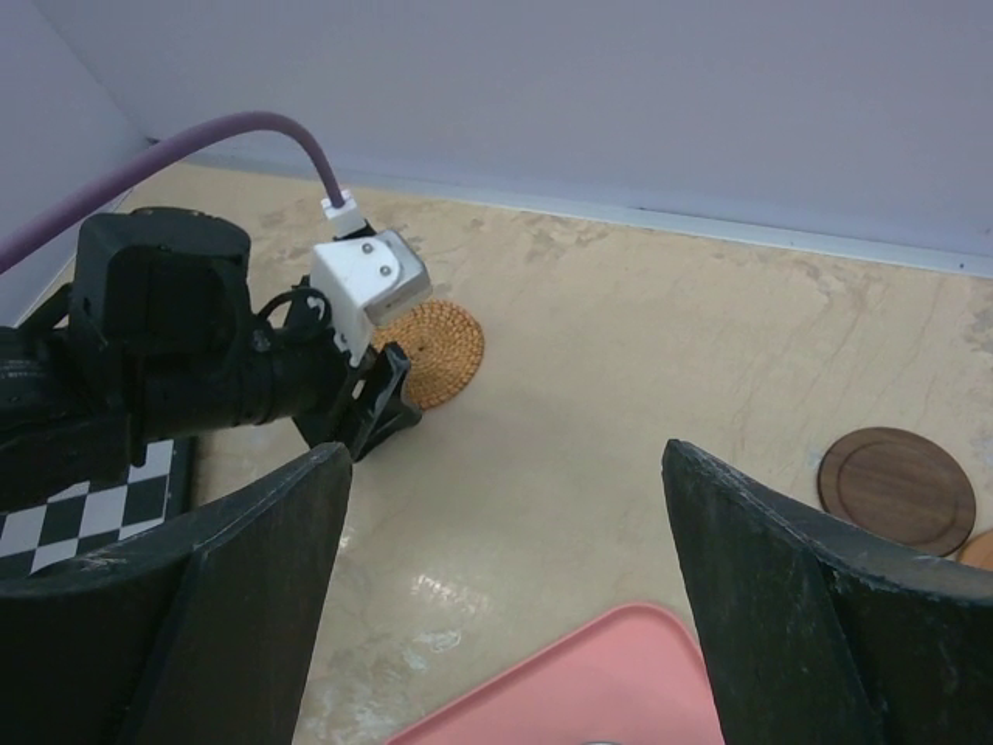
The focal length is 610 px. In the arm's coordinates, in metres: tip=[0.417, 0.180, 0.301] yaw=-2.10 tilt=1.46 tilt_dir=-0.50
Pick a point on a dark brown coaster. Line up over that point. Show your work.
Dark brown coaster: at (888, 480)
Going straight down, the gripper lands at: (598, 652)
Error right in the picture ≈ 0.194 m
Error up in the picture ≈ 0.096 m
Picture right, in the arm's axes = (cos(yaw), sin(yaw)) = (cos(-2.10), sin(-2.10)) = (-0.505, -0.863)
Picture up, in the arm's axes = (-sin(yaw), cos(yaw)) = (0.863, -0.505)
Move = error right × picture right + error up × picture up = 0.194 × (-0.505, -0.863) + 0.096 × (0.863, -0.505) = (-0.015, -0.216) m
New position = tip + move = (0.417, 0.180) + (-0.015, -0.216) = (0.402, -0.036) m
Distance to move = √((-0.015)² + (-0.216)²) = 0.217 m
Lined up before moving (within 0.02 m)? 0.217 ≥ 0.02, so no
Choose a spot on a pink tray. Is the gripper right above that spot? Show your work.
Pink tray: at (622, 682)
Going straight down, the gripper lands at: (598, 652)
Error right in the picture ≈ 0.013 m
Error up in the picture ≈ -0.017 m
Picture right, in the arm's axes = (cos(yaw), sin(yaw)) = (cos(-2.10), sin(-2.10)) = (-0.505, -0.863)
Picture up, in the arm's axes = (-sin(yaw), cos(yaw)) = (0.863, -0.505)
Move = error right × picture right + error up × picture up = 0.013 × (-0.505, -0.863) + (-0.017) × (0.863, -0.505) = (-0.021, -0.003) m
New position = tip + move = (0.417, 0.180) + (-0.021, -0.003) = (0.396, 0.177) m
Distance to move = √((-0.021)² + (-0.003)²) = 0.021 m
Lined up (within 0.02 m)? 0.021 ≥ 0.02, so no
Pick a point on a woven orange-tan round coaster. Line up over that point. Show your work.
Woven orange-tan round coaster: at (439, 334)
Going straight down, the gripper lands at: (598, 652)
Error right in the picture ≈ -0.115 m
Error up in the picture ≈ 0.252 m
Picture right, in the arm's axes = (cos(yaw), sin(yaw)) = (cos(-2.10), sin(-2.10)) = (-0.505, -0.863)
Picture up, in the arm's axes = (-sin(yaw), cos(yaw)) = (0.863, -0.505)
Move = error right × picture right + error up × picture up = -0.115 × (-0.505, -0.863) + 0.252 × (0.863, -0.505) = (0.276, -0.028) m
New position = tip + move = (0.417, 0.180) + (0.276, -0.028) = (0.693, 0.152) m
Distance to move = √(0.276² + (-0.028)²) = 0.277 m
Lined up before moving (within 0.02 m)? 0.277 ≥ 0.02, so no
